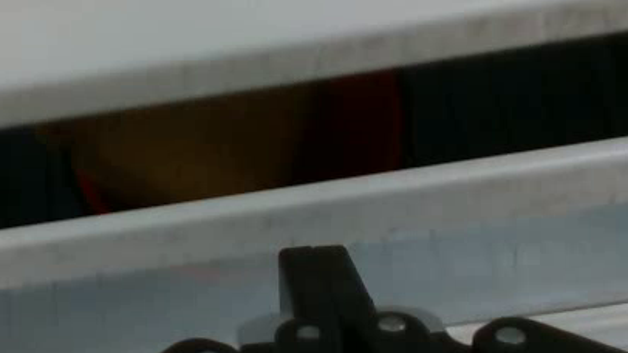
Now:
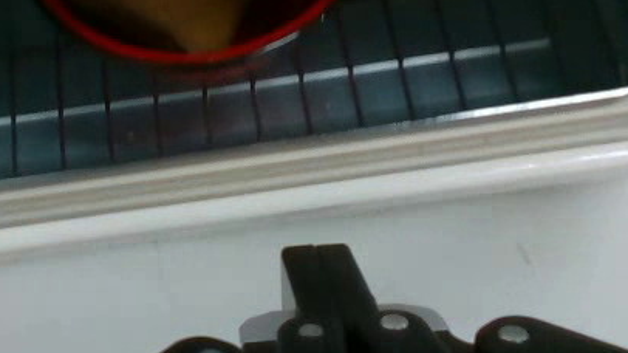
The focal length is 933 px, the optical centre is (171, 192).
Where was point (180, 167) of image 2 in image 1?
hidden
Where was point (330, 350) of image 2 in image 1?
on the gripper
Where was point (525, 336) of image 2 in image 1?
on the gripper
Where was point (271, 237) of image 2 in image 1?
out of view
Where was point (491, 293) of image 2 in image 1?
out of view
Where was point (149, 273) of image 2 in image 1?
out of view
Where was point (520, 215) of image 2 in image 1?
out of view
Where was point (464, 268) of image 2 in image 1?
out of view
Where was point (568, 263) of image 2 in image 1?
out of view
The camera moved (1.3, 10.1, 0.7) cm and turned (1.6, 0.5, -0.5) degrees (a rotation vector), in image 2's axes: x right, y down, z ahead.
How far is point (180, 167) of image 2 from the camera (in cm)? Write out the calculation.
Same point in image 1: hidden, so can't triangulate
Depth by eye ≈ 42.2 cm
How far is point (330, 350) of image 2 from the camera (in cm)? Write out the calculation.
Same point in image 1: it moves with the camera, so can't triangulate
Depth by eye ≈ 13.6 cm
